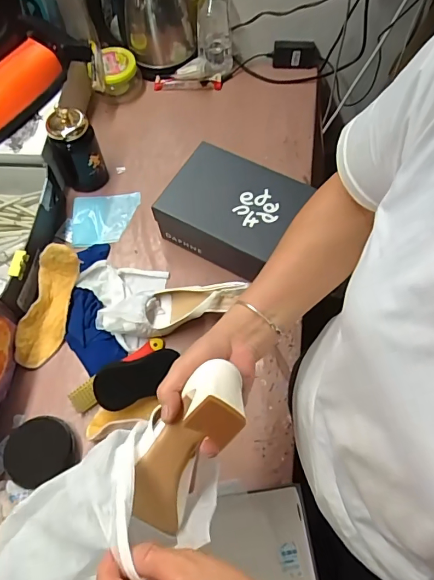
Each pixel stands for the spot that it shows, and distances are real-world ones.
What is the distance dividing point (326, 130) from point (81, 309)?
61.1 centimetres

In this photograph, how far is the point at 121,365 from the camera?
0.621 meters

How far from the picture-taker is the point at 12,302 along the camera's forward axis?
652mm

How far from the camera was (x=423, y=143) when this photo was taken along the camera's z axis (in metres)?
0.270

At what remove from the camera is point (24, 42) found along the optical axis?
2.363ft

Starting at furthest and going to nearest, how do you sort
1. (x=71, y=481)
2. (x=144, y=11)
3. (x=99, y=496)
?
(x=144, y=11), (x=71, y=481), (x=99, y=496)

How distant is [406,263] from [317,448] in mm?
241

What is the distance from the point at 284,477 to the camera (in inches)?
23.71

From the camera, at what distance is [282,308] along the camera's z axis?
1.459ft

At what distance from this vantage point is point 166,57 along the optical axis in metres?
0.921

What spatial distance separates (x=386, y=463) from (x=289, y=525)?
297 millimetres

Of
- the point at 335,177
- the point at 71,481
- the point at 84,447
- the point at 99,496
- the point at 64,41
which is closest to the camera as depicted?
the point at 99,496

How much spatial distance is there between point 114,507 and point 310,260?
283 millimetres

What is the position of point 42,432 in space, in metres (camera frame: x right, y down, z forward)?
(-0.245, 0.201, 0.613)

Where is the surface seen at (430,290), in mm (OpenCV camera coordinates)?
(127, 0, 261)

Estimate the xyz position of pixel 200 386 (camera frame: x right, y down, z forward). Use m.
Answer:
(-0.015, 0.087, 0.394)

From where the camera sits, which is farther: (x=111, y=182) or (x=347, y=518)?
(x=111, y=182)

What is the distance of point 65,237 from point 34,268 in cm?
10.2

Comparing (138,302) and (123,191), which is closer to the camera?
(138,302)

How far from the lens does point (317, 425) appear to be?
436 millimetres

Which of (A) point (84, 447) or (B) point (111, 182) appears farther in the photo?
(B) point (111, 182)

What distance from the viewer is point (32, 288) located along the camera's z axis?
69.6 cm

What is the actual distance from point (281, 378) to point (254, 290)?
0.254 metres
